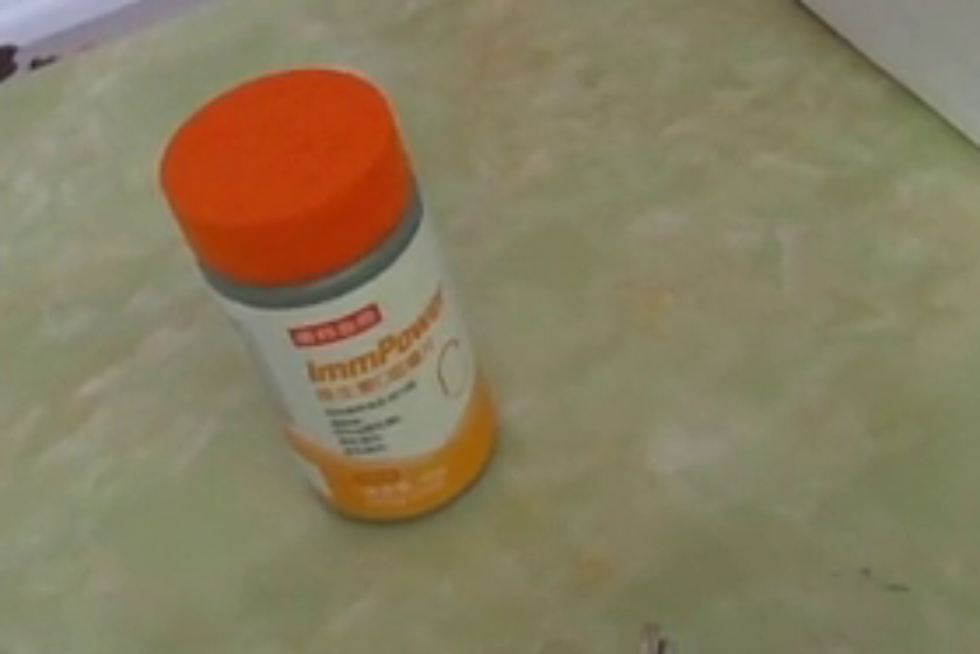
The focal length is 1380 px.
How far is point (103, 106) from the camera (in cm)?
50.9
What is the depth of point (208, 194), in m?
0.285
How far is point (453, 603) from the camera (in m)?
0.337
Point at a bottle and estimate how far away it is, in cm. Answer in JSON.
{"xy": [288, 183], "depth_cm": 28.4}
